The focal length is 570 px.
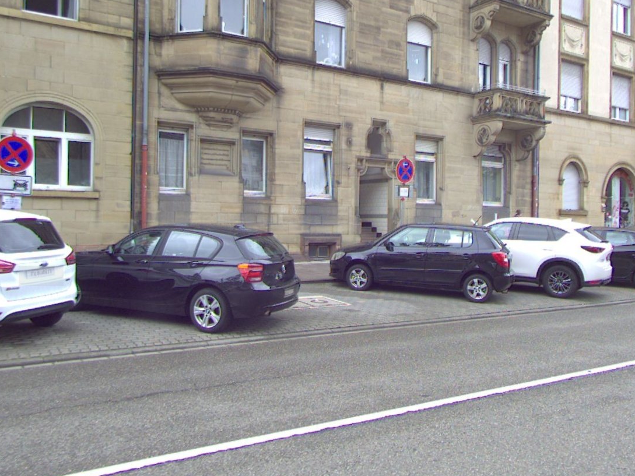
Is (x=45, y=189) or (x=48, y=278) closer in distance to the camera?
(x=48, y=278)

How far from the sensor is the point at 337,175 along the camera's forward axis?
16.9 meters

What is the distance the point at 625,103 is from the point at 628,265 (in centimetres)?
1345

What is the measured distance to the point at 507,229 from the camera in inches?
532

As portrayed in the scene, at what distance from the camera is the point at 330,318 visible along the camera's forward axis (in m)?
9.06

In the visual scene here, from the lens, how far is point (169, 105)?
1393 centimetres

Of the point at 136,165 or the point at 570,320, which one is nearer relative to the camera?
the point at 570,320

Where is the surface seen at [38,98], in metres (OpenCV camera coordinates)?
(-6.21, -2.99, 12.42)

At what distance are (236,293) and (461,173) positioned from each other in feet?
44.8

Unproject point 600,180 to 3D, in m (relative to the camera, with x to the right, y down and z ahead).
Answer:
(11.71, -2.30, 24.35)

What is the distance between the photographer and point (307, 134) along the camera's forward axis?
53.9ft

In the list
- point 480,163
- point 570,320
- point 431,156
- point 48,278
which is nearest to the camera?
point 48,278

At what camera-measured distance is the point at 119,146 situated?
1326 cm

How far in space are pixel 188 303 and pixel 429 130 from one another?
12.9 m

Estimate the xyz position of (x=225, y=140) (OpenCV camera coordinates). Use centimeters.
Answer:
(-243, -247, 1499)

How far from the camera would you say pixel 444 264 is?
11.8 m

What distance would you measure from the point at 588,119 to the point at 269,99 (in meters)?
14.9

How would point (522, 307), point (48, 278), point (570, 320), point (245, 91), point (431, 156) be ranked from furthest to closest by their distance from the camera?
point (431, 156) > point (245, 91) > point (522, 307) > point (570, 320) > point (48, 278)

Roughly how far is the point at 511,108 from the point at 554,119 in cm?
391

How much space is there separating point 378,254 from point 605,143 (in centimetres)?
1674

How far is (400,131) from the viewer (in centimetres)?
1811

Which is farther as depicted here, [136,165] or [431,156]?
[431,156]

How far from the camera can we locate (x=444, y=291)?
12.4 m
